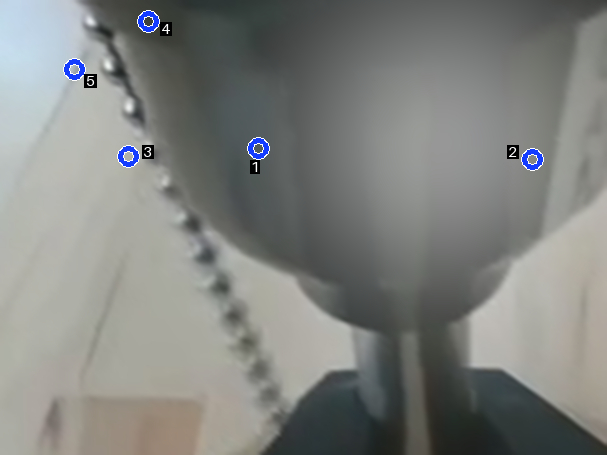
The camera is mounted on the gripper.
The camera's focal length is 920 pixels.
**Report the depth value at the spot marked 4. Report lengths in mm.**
59 mm

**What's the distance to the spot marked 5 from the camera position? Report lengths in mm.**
391 mm

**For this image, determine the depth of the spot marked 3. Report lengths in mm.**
344 mm

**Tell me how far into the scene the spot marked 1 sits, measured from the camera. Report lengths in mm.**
63 mm

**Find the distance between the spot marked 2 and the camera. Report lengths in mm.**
64 mm

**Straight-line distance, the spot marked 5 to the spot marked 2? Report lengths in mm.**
352 mm

